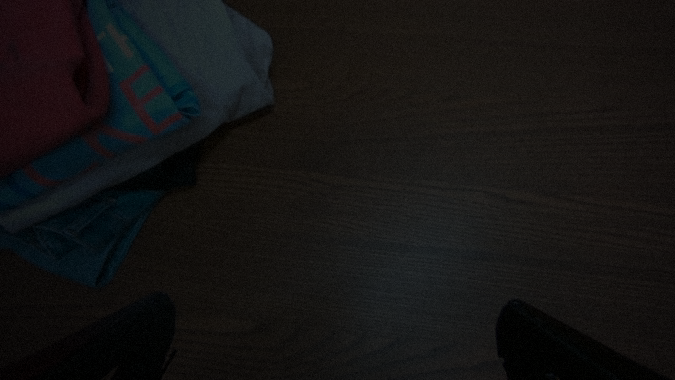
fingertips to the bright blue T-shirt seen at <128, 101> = 10.9 inches
